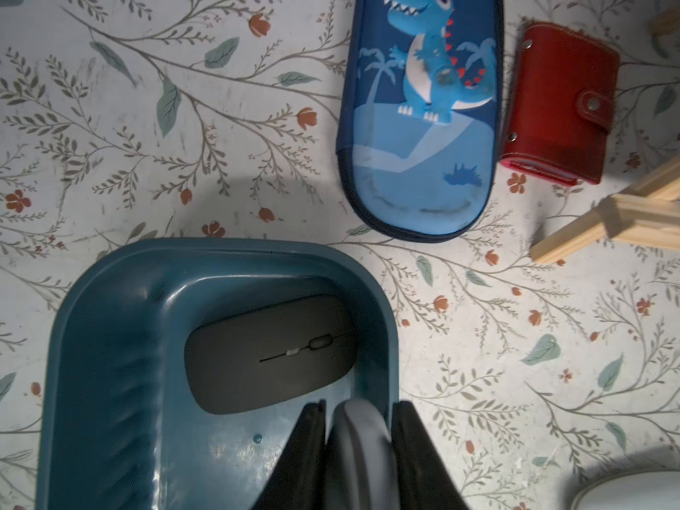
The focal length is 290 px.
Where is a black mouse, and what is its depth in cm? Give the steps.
Pixel: (273, 353)
Edge pixels: (187, 378), (355, 332)
Size in pixels = √((355 - 187)² + (378 - 332)²) = 174 px
Physical size ≈ 11.1 cm
Distance = focal length × physical size / size in pixels = 290 × 11.1 / 174 = 18.5 cm
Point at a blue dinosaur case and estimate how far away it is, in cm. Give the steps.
Pixel: (418, 130)
Edge pixels: (341, 114), (498, 123)
Size in pixels = √((498 - 341)² + (123 - 114)²) = 157 px
Physical size ≈ 10.5 cm
Distance = focal length × physical size / size in pixels = 290 × 10.5 / 157 = 19.4 cm
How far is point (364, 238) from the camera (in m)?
0.214
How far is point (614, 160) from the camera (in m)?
0.238
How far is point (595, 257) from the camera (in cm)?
23.2
